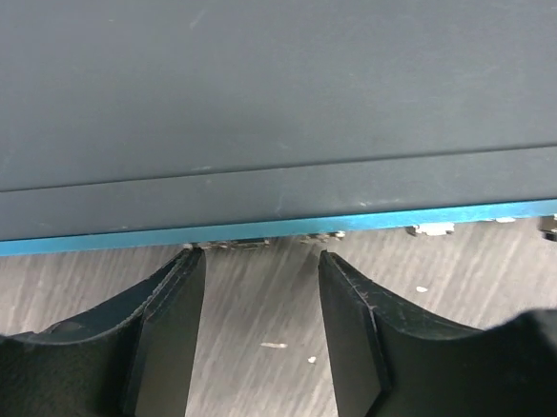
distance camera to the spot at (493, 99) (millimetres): 110
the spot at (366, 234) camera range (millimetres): 158
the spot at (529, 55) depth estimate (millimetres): 109
